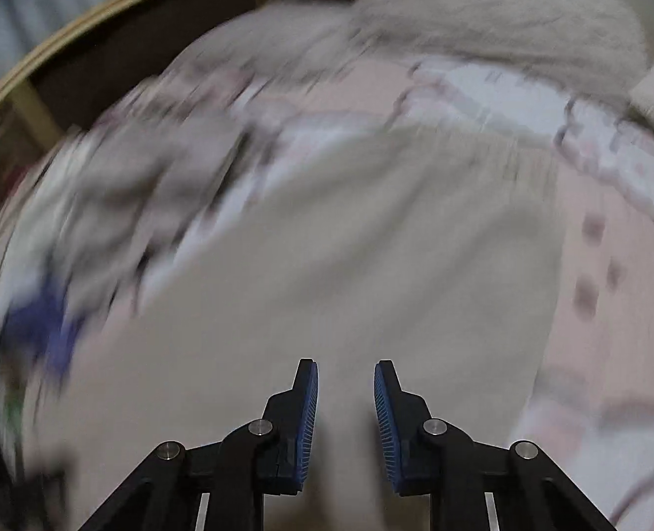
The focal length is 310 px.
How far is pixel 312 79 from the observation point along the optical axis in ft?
1.548

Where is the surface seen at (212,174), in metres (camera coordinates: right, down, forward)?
(-0.127, -0.102, 0.313)

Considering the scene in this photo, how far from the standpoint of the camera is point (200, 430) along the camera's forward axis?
0.593 ft

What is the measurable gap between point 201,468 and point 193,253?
0.828 ft

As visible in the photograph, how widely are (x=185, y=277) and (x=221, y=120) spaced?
205mm

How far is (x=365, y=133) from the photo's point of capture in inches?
13.86

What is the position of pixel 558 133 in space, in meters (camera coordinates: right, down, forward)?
(0.304, -0.187, 0.295)

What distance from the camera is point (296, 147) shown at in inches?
14.32

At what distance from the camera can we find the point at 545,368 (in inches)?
6.28

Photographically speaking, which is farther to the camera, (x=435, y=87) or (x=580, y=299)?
(x=435, y=87)

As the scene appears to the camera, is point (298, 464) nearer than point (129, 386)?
Yes

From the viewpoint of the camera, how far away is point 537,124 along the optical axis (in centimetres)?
31.1

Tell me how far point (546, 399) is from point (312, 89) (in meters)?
0.519

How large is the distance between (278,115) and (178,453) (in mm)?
454

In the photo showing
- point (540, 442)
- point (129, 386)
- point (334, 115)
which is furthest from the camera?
point (334, 115)

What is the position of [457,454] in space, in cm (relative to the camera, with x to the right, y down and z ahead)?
(3.3, 4.7, 6.1)

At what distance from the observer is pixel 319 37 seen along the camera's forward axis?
482 millimetres

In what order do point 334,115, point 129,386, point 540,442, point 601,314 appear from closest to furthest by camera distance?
point 540,442 < point 601,314 < point 129,386 < point 334,115

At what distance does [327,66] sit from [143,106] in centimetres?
32.6

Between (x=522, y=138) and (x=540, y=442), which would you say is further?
(x=522, y=138)

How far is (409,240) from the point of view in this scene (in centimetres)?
24.5

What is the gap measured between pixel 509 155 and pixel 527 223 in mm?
105

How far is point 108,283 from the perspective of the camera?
27.1cm
